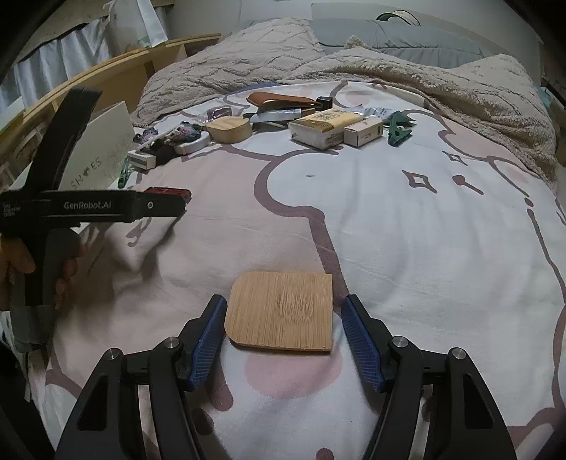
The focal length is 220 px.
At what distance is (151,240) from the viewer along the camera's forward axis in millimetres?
159

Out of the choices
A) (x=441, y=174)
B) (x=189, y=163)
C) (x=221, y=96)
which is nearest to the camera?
(x=441, y=174)

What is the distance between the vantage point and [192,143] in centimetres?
27.1

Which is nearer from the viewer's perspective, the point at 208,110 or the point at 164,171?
the point at 164,171

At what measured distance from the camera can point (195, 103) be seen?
1.552 feet

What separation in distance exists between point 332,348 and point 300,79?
55.0 cm

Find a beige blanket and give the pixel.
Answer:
(442, 81)

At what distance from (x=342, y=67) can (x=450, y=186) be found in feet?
1.294

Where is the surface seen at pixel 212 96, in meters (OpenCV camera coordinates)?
(-0.206, -0.416, 0.491)

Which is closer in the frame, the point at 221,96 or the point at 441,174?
the point at 441,174

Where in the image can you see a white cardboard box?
[103, 149]

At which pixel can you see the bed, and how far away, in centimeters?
[407, 219], 13.3 centimeters

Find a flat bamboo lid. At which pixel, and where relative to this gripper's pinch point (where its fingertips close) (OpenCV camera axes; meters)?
(281, 311), offset (-0.003, -0.004, -0.027)

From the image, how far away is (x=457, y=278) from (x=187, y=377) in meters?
0.143

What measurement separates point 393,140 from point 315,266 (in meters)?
0.187

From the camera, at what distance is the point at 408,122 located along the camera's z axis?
0.816ft

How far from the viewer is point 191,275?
0.420 feet

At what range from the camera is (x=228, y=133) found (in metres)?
0.259

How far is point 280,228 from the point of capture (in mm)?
144

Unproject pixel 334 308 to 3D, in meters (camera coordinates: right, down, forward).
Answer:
(0.025, 0.032, 0.104)

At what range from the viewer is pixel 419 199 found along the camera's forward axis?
5.70 inches
